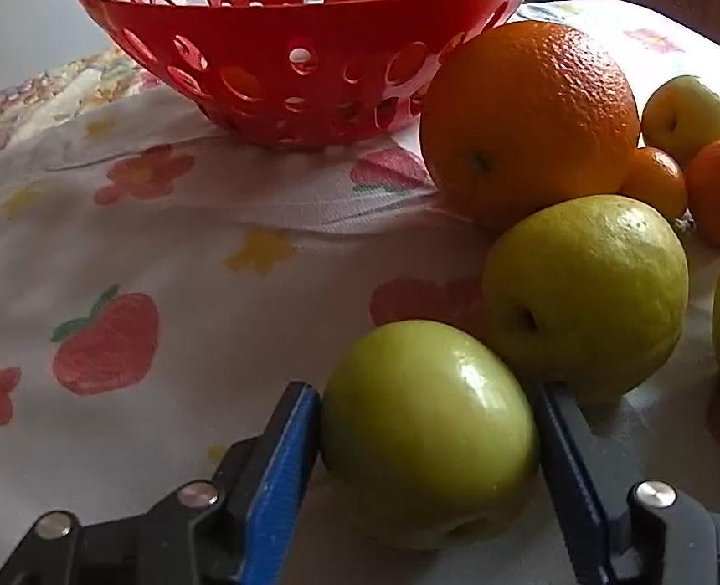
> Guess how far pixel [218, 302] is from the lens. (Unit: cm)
18.5
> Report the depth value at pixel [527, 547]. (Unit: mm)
118
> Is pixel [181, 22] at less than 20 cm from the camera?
Yes.
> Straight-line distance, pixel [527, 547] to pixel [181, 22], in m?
0.189
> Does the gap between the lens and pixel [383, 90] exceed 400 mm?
No.
